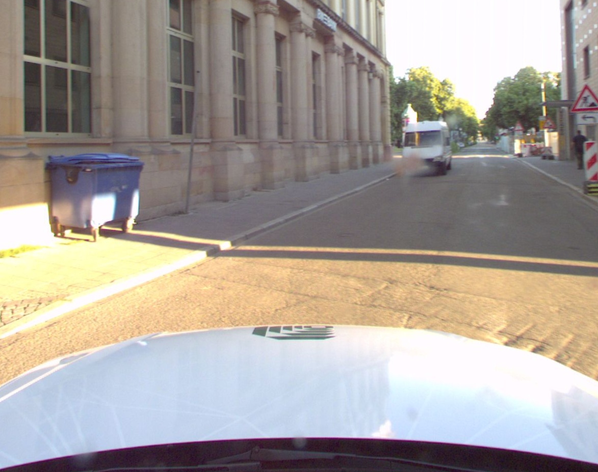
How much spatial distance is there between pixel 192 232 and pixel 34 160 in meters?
2.84

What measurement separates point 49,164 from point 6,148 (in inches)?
41.4

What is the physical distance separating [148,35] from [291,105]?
8.97 metres

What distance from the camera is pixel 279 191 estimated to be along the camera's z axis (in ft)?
49.7

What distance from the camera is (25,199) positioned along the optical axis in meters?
7.05

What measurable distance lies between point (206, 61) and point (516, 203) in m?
8.46

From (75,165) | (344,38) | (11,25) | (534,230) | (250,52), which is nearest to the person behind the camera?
(11,25)

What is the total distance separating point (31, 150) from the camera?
732 centimetres

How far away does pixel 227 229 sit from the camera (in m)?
9.18

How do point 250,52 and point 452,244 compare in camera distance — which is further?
point 250,52

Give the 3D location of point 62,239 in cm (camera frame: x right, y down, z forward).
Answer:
(-382, 3, 799)

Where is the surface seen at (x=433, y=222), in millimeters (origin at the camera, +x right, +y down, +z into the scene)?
(2481, -279, 9422)

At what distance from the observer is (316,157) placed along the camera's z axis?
1941cm

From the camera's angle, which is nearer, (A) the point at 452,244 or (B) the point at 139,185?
(A) the point at 452,244

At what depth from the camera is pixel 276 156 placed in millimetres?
15585

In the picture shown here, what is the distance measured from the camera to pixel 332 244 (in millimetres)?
7902

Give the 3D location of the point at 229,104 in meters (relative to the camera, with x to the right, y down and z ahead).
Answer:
(-1.89, -3.45, 12.78)

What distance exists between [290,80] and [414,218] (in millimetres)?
9976

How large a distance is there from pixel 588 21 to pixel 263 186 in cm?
1982

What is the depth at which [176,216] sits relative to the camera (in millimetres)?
10228

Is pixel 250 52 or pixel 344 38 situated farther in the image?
pixel 344 38

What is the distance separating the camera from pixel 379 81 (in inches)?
1222

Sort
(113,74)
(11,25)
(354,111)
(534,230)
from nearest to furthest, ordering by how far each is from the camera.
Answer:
(11,25), (534,230), (113,74), (354,111)
